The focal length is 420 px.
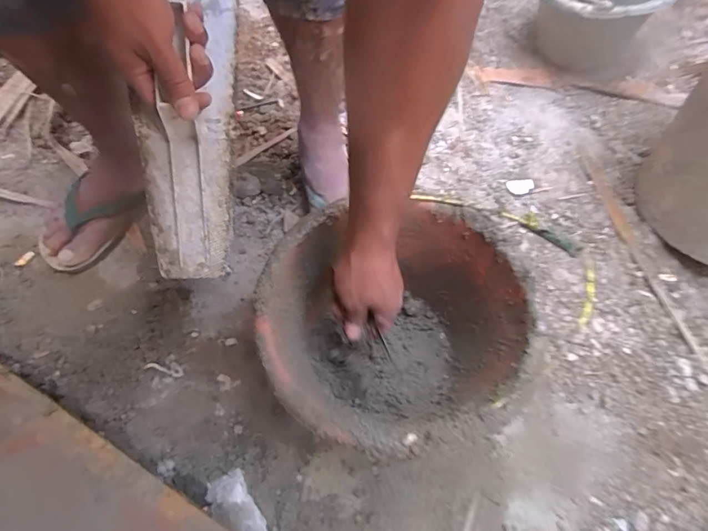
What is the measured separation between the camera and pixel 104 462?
430 millimetres

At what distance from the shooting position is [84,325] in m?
0.573

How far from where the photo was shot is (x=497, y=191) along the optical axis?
2.436ft

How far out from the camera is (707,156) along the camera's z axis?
0.588 meters

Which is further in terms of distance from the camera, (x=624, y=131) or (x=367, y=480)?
(x=624, y=131)

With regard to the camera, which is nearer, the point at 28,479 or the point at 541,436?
the point at 28,479

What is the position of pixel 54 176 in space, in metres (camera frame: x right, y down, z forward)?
(-0.491, -0.145, 0.696)

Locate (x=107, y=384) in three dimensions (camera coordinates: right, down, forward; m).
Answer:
(-0.312, 0.150, 0.537)

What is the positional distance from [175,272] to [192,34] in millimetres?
236

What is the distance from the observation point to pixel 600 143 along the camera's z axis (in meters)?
0.788

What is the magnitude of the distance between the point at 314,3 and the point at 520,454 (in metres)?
0.610

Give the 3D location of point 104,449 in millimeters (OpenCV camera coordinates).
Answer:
(-256, 189, 436)

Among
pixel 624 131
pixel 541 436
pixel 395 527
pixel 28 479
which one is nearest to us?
pixel 28 479

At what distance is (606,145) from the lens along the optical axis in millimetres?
790

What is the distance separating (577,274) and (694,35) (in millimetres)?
725

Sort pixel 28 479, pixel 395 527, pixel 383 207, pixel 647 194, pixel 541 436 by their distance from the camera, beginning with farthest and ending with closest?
1. pixel 647 194
2. pixel 541 436
3. pixel 395 527
4. pixel 28 479
5. pixel 383 207

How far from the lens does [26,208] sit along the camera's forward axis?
25.86 inches

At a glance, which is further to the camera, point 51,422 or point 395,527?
point 395,527

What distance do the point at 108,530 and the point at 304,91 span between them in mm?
553

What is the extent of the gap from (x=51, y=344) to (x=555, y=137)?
0.875 meters

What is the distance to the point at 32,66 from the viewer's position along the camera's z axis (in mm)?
468

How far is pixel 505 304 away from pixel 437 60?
288 mm

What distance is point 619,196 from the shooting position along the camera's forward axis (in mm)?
744
